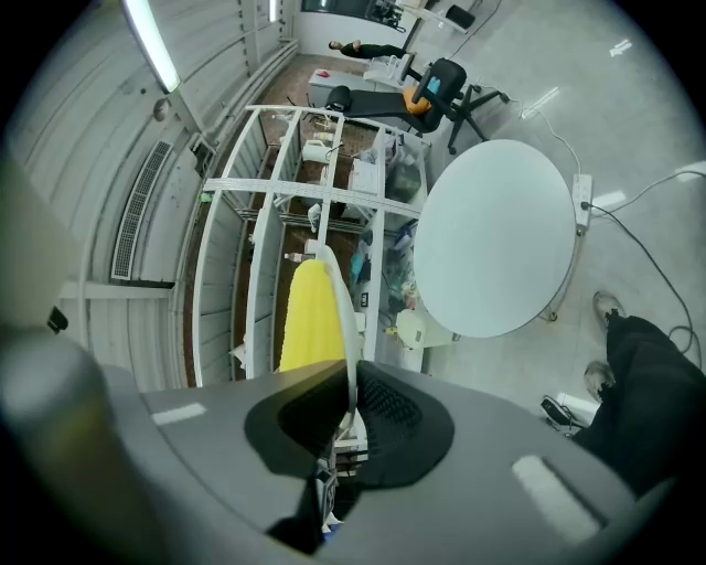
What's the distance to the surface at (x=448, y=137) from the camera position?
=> The range from the camera to the surface at (x=448, y=137) is 113.7 centimeters.
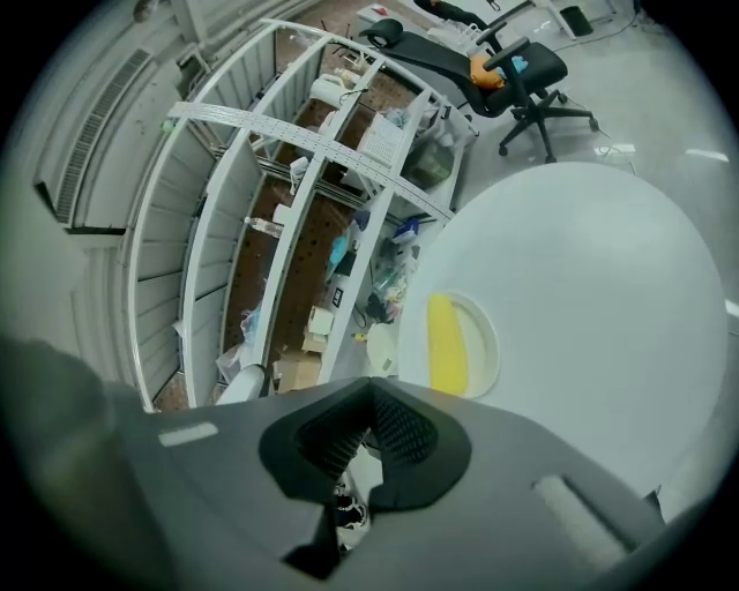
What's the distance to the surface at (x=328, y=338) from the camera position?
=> The range from the camera to the surface at (x=328, y=338) is 102.3 centimeters.
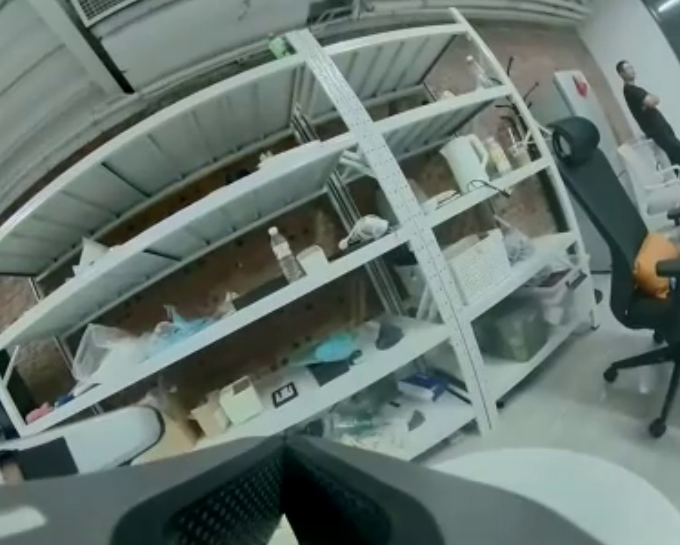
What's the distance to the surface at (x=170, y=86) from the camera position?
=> The range from the camera to the surface at (x=170, y=86) is 132.9 centimeters.
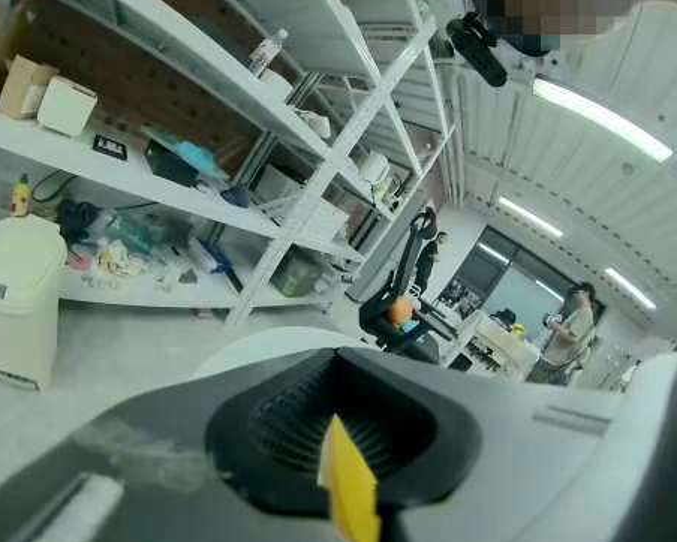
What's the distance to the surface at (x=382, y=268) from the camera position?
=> The range from the camera to the surface at (x=382, y=268) is 256.7 centimeters.
